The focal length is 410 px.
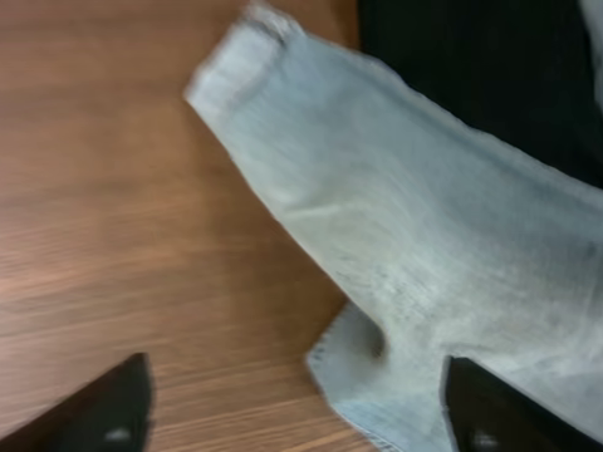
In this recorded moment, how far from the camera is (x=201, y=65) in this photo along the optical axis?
10.12 inches

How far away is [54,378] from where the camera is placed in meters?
0.219

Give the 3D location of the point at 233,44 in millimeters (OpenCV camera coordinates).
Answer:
(-43, -115, 258)

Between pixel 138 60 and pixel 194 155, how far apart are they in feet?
0.224

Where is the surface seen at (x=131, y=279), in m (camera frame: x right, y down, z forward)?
(-0.097, 0.030, 0.233)

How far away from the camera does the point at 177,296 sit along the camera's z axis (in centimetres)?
23.6

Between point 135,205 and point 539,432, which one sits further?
point 135,205

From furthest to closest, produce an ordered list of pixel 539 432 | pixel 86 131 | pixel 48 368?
pixel 86 131
pixel 48 368
pixel 539 432

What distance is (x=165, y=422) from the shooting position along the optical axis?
0.740 feet

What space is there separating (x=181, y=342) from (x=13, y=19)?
0.215 meters

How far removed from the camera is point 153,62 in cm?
25.2

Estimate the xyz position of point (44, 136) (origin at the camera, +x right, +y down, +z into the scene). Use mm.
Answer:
(-148, -52, 235)

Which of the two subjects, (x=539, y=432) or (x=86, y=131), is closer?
(x=539, y=432)

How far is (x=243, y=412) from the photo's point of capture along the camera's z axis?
23.3 centimetres

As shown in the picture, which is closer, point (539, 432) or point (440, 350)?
point (539, 432)

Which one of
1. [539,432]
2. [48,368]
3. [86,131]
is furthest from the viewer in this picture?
[86,131]

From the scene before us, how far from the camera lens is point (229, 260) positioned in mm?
244

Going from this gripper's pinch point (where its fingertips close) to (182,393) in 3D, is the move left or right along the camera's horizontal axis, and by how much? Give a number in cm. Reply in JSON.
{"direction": "left", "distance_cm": 6.8}

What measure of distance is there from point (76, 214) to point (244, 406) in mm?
146

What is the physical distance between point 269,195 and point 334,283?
0.068 metres

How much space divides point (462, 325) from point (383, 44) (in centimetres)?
18.9

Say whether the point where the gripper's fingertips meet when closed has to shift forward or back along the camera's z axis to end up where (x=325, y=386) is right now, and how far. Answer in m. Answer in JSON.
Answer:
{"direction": "forward", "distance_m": 0.145}

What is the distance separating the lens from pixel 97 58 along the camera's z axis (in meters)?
0.246

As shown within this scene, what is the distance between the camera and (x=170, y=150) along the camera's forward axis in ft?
0.809

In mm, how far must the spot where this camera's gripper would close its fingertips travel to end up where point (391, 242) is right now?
153

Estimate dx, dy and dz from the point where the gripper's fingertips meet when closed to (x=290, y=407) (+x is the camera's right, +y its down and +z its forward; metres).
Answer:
(-0.007, 0.072, 0.144)

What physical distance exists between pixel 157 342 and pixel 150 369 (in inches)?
0.60
